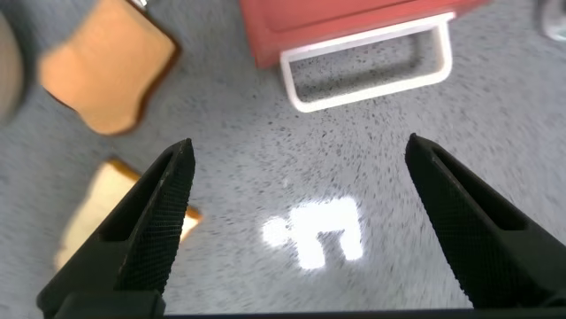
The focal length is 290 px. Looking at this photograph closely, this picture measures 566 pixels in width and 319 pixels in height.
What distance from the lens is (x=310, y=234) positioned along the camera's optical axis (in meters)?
0.313

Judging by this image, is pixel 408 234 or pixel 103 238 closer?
pixel 103 238

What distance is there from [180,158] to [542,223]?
40.4 cm

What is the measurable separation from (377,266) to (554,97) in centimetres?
26.6

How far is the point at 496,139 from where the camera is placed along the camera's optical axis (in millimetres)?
310

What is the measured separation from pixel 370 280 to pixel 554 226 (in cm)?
21.6

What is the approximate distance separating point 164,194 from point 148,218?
0.036 ft

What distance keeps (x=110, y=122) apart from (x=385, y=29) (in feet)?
0.863

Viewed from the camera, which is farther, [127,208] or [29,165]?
[29,165]

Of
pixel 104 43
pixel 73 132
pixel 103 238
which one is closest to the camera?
pixel 103 238

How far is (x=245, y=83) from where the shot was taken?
0.965 ft

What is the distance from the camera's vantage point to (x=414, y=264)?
322mm

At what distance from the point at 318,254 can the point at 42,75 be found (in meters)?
0.328

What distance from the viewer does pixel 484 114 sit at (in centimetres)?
30.7

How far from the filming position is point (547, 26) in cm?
28.5

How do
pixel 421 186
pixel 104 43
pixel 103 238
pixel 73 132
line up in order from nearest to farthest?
pixel 103 238, pixel 421 186, pixel 104 43, pixel 73 132

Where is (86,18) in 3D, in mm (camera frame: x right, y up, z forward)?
(-192, 140, 283)

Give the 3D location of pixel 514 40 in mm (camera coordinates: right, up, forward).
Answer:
(251, 125, 300)

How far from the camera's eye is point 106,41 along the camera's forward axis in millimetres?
261

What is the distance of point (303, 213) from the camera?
31.1 centimetres

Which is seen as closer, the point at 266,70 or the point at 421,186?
the point at 421,186

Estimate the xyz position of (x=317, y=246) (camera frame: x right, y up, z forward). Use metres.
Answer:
(0.045, -0.097, 0.315)

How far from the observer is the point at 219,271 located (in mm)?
315
